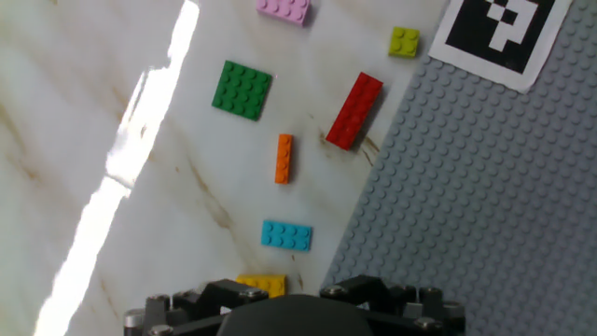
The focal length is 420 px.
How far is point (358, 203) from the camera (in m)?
0.27
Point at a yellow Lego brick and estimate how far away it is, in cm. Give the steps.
Location: (405, 36)
Edge pixels: (402, 56), (407, 28)
Apparent span = √((407 − 402)² + (56 − 28)²) = 28 px
Physical span ≈ 1.7 cm
Distance = focal length × physical span / apparent span = 420 × 1.7 / 28 = 25.5 cm
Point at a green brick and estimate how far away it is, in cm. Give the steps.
Location: (243, 85)
Edge pixels: (219, 83), (264, 98)
Apparent span = √((264 − 219)² + (98 − 83)²) = 47 px
Physical span ≈ 3.2 cm
Distance = focal length × physical span / apparent span = 420 × 3.2 / 47 = 28.6 cm
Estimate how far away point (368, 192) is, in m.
0.27
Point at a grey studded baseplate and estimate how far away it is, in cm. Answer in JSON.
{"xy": [473, 225], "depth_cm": 26.6}
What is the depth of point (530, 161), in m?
0.26
